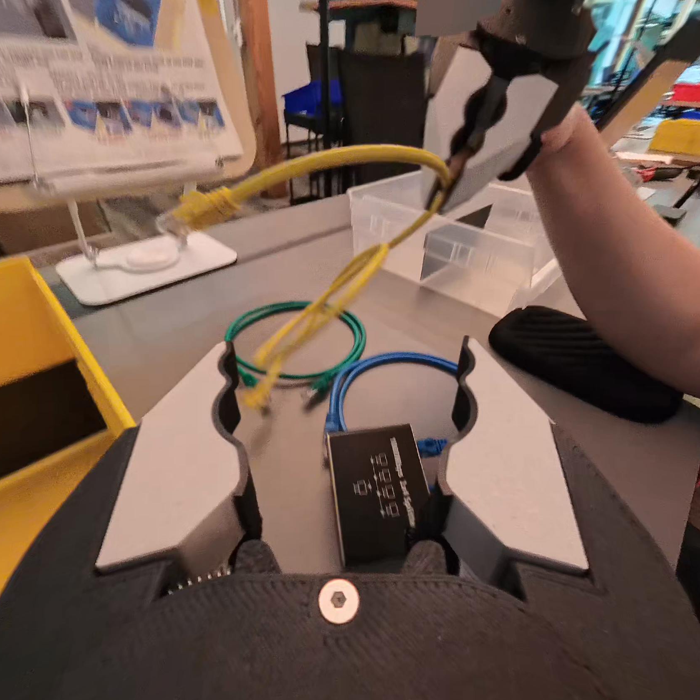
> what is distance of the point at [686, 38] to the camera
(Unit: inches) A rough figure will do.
approximately 32 in
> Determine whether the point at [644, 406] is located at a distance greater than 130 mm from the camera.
yes
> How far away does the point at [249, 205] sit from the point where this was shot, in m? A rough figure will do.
approximately 3.02 m
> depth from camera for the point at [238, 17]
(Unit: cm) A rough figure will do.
approximately 246 cm
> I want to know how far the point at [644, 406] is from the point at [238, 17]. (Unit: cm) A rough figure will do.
approximately 335 cm
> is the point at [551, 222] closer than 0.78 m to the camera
yes
